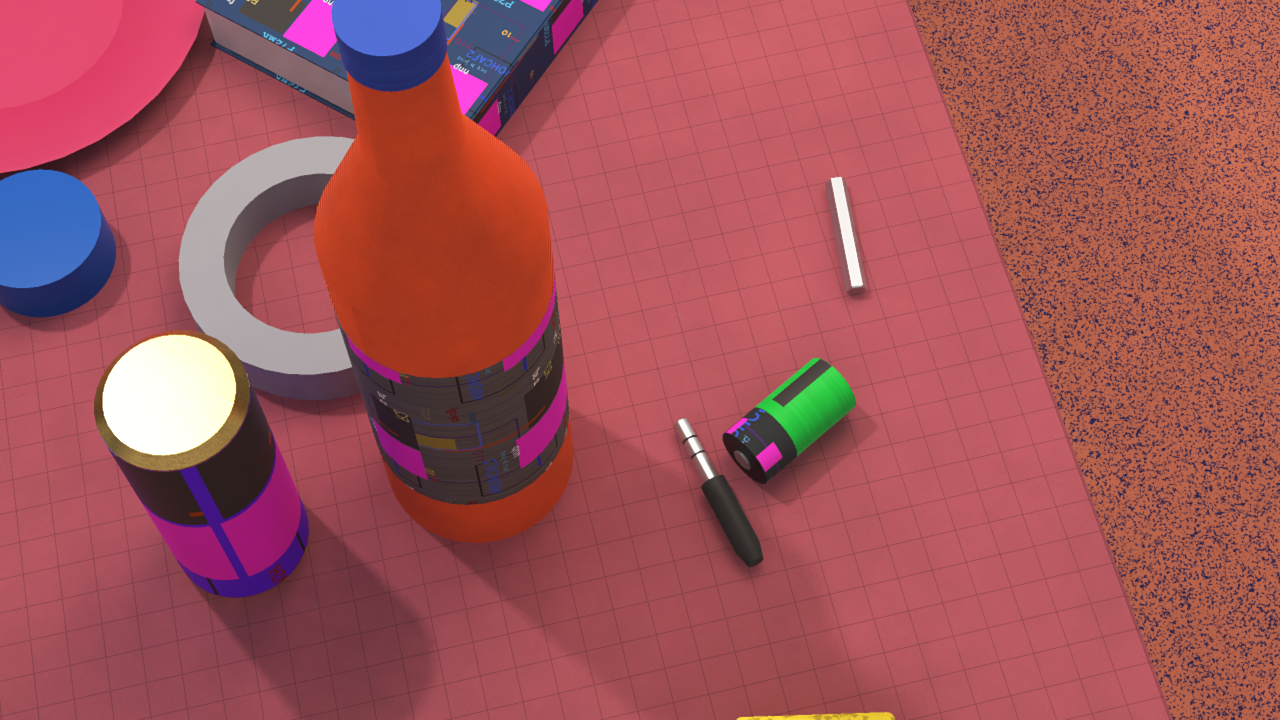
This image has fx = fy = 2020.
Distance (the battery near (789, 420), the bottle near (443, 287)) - 8.4 inches
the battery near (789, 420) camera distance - 31.4 inches
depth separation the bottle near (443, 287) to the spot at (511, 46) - 9.6 inches
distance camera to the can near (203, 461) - 26.7 inches
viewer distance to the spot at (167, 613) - 31.2 inches
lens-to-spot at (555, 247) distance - 34.0 inches
